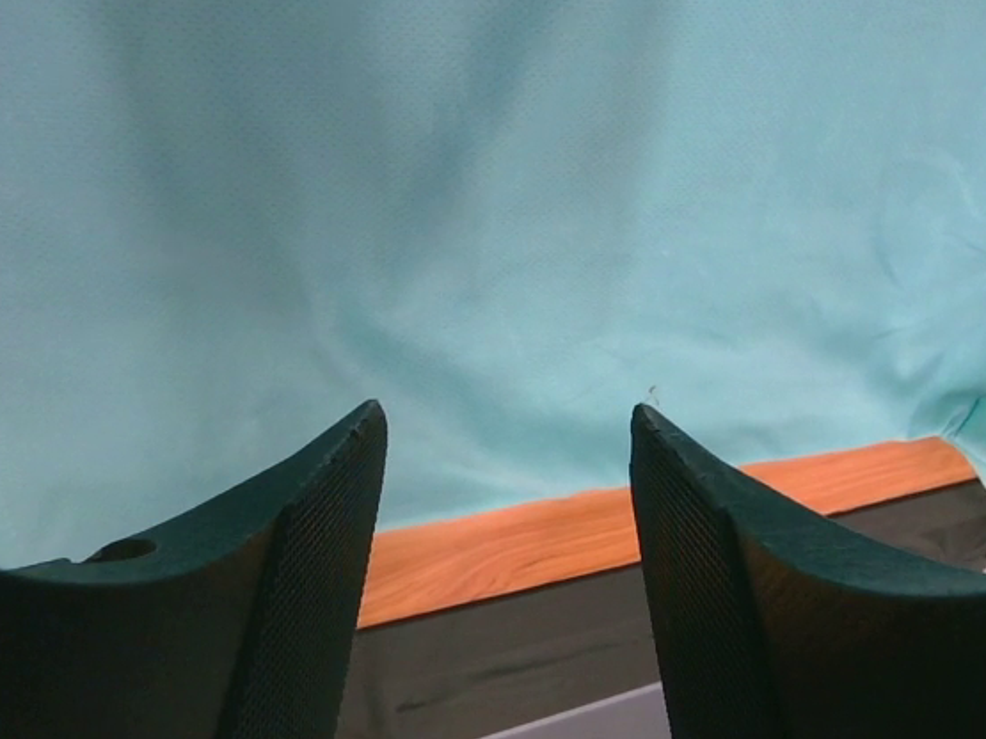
Prompt: Estimate the camera's range to the teal cloth @ (512, 167).
Response: 170 mm

Prompt: L/R offset to the teal cloth @ (512, 167) from the tips?
Response: 1 mm to the right

